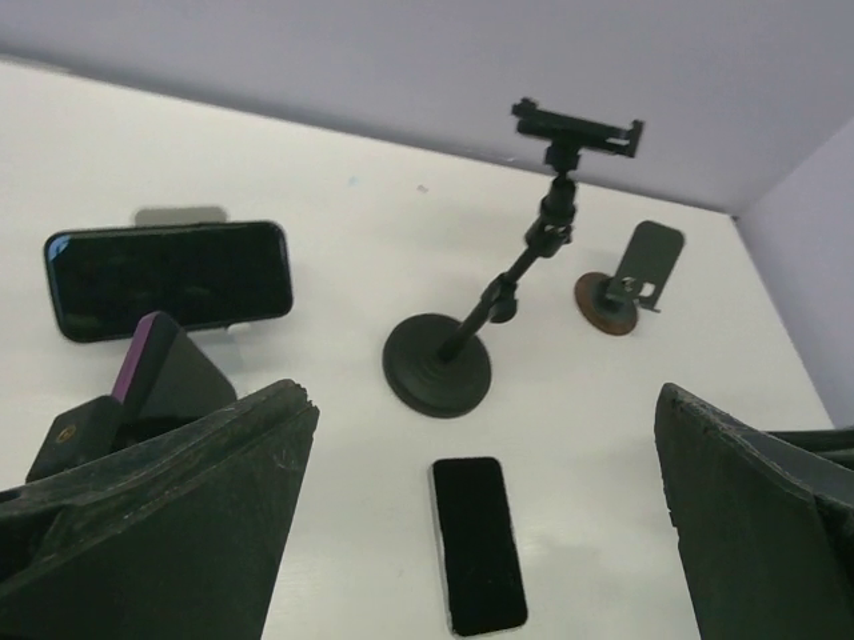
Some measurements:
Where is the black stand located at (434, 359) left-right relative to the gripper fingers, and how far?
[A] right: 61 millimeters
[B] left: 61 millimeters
B
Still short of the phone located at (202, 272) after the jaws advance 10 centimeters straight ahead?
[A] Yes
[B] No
A
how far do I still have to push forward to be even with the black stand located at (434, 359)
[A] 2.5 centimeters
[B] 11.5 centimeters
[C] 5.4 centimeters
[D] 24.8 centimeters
D
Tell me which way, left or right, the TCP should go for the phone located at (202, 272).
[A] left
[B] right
A
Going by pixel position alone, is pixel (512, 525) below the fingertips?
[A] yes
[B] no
A
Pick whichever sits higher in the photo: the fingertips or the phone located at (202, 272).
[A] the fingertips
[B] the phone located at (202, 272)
B
